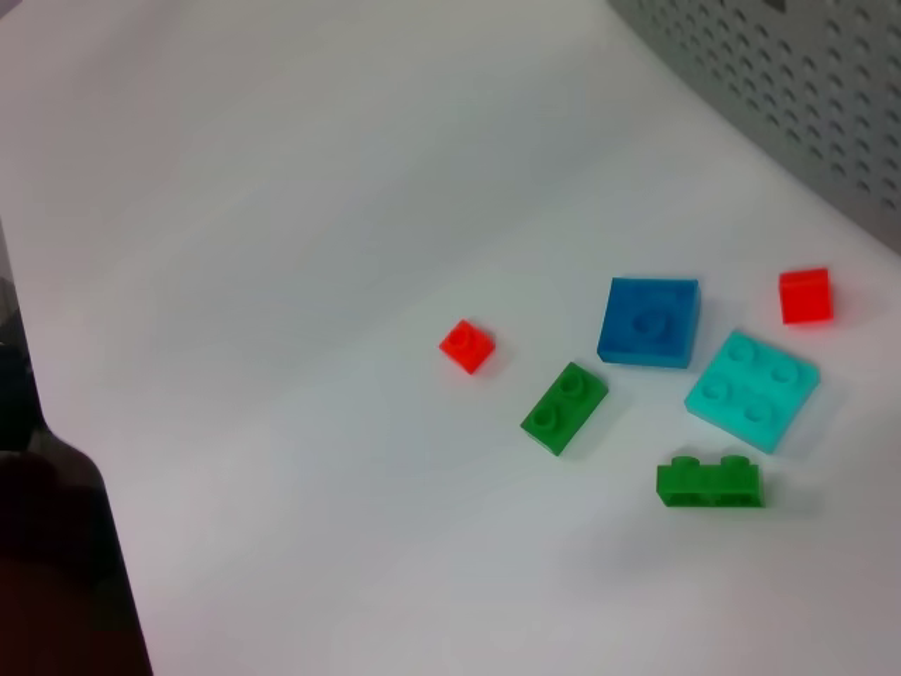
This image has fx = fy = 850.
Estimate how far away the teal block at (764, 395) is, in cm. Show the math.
Real span ≈ 3.1 cm
Edge pixels: (710, 366), (795, 412)
Apparent span = √((795 − 710)² + (412 − 366)²) = 97 px
Depth = focal length × real span / apparent span = 850 × 3.1 / 97 = 27.2 cm
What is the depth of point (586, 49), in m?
0.391
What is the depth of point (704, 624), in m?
0.269
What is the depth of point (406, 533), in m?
0.325
